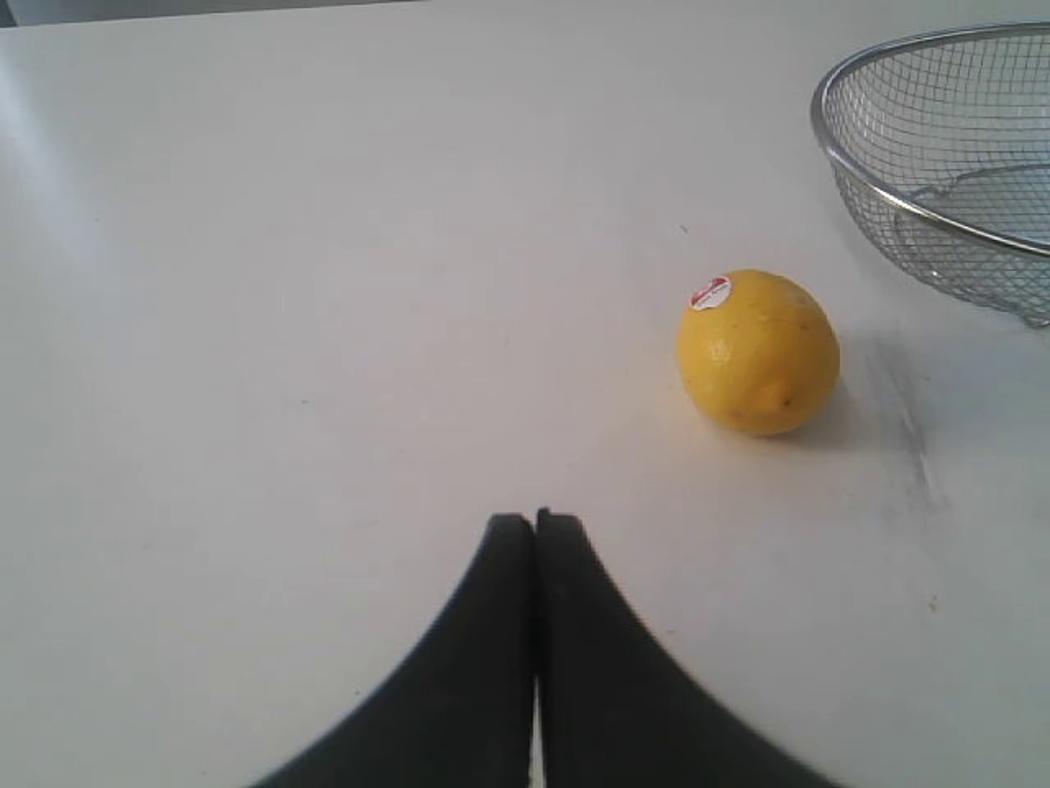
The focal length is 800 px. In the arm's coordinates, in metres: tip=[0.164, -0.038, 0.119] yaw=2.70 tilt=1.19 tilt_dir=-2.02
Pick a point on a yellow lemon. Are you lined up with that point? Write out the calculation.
Yellow lemon: at (758, 350)
Where the gripper would land, going straight down: below the image
Offset right in the image ≈ 0.078 m
Offset up in the image ≈ 0.131 m
Image right, in the arm's axes = (cos(yaw), sin(yaw)) = (cos(2.70), sin(2.70)) = (-0.904, 0.427)
Image up, in the arm's axes = (-sin(yaw), cos(yaw)) = (-0.427, -0.904)
Move = offset right · image right + offset up · image up = 0.078 · (-0.904, 0.427) + 0.131 · (-0.427, -0.904) = (-0.126, -0.085) m
Goal = tip + move = (0.164, -0.038) + (-0.126, -0.085) = (0.038, -0.123) m
Distance to move = √((-0.126)² + (-0.085)²) = 0.152 m
Lined up (within 0.02 m)? 0.152 ≥ 0.02, so no
